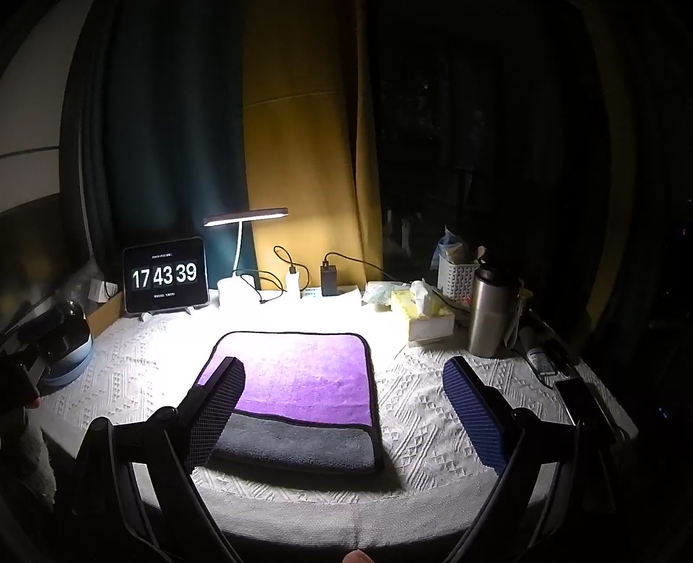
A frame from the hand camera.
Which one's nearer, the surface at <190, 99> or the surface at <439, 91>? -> the surface at <190, 99>
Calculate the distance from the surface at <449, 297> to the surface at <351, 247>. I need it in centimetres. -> 26.7 centimeters
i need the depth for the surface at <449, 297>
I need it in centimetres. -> 60.7 centimeters
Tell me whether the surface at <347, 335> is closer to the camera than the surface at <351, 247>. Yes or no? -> yes
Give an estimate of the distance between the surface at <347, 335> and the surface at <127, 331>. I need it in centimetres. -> 53.7 centimeters
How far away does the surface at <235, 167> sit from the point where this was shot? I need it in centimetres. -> 57.8 centimeters
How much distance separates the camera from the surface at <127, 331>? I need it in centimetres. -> 48.7 centimeters
